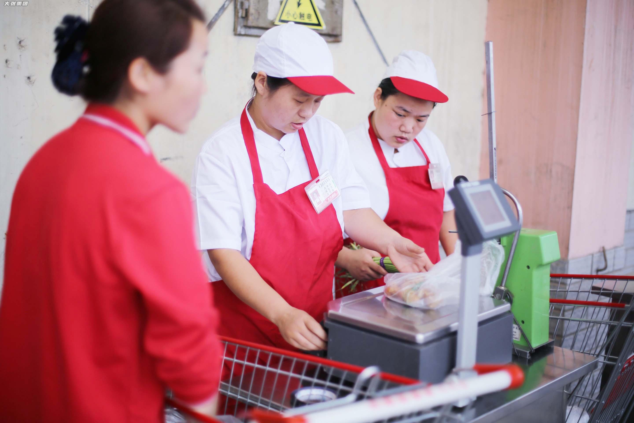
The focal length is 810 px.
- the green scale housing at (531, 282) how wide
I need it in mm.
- 114 mm
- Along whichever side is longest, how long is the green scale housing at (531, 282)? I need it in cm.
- 26.2 cm
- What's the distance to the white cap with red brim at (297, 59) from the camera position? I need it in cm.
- 179.3 cm
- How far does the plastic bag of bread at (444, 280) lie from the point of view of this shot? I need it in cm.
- 164.9 cm
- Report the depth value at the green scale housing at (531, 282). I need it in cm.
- 176.4 cm
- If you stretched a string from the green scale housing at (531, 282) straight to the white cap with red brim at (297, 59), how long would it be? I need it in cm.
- 70.8 cm
